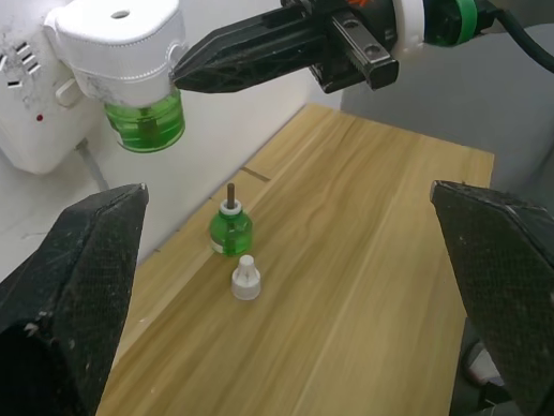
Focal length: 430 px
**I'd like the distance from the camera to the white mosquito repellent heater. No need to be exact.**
Looks like 20 cm.

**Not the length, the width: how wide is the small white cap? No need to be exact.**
3 cm, roughly.

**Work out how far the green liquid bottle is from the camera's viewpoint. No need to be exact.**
Estimated at 23 cm.

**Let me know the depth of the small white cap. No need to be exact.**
Roughly 38 cm.

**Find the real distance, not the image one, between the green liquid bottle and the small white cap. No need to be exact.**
Straight line: 21 cm.

